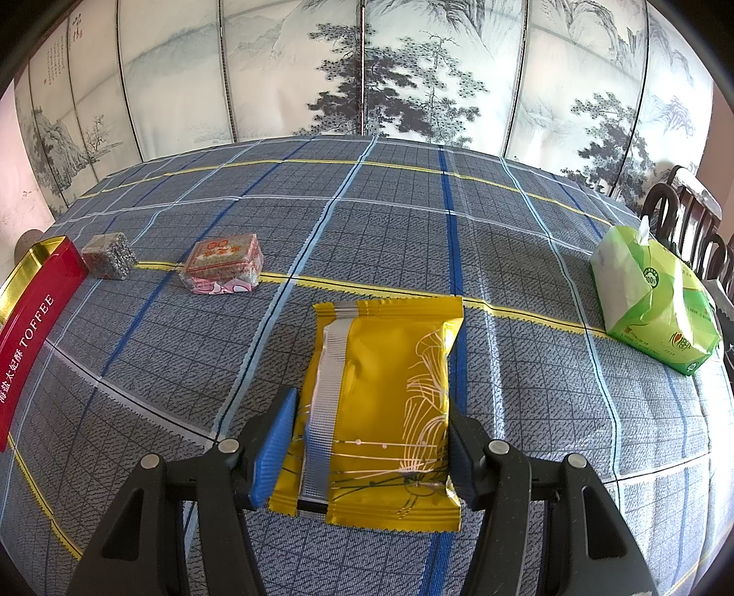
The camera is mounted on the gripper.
Q: At what distance from the camera does the surface at (568, 165) appear?
[A] 17 inches [B] 28 inches
A: [B]
Q: At what distance from the camera does the surface at (297, 542) appear?
[A] 3 inches [B] 5 inches [C] 7 inches [D] 2 inches
A: [A]
Q: At what distance from the camera does the surface at (344, 457) appear?
[A] 4 inches [B] 11 inches [C] 19 inches [D] 6 inches
A: [A]
